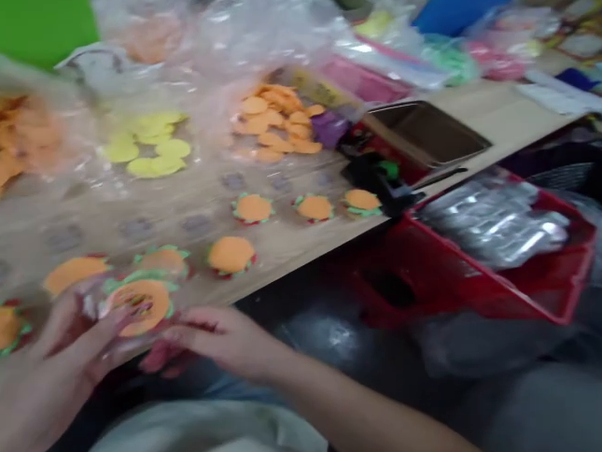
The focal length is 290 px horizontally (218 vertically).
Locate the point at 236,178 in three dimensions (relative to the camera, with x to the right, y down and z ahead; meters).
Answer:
(-0.117, -0.113, 0.509)

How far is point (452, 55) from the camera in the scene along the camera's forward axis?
1041 mm

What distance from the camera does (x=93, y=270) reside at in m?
0.346

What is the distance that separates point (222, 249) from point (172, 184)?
177 mm

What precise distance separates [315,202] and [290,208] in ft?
0.144

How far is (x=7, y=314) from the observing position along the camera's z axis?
0.980 ft

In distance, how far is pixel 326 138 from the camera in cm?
62.1

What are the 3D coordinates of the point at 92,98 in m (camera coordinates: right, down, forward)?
(-0.338, -0.269, 0.392)

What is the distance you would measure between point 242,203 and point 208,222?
0.065 meters

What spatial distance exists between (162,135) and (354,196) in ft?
1.276

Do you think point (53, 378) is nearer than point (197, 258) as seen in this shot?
Yes

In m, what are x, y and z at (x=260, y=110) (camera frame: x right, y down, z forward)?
(-0.083, -0.322, 0.567)

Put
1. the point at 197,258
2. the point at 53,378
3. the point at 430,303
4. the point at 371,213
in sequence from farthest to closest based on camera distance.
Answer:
the point at 430,303 > the point at 371,213 > the point at 197,258 > the point at 53,378

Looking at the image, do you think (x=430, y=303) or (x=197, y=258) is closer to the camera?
(x=197, y=258)

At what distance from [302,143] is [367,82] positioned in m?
0.221

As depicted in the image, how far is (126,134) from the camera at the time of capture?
0.451 m

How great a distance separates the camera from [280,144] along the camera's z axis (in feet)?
1.907

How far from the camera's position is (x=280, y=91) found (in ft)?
1.960

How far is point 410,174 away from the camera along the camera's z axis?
577 millimetres

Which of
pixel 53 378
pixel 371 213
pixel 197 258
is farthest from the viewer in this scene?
pixel 371 213

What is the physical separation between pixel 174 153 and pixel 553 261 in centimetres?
92.1

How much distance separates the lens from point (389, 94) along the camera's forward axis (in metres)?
0.621
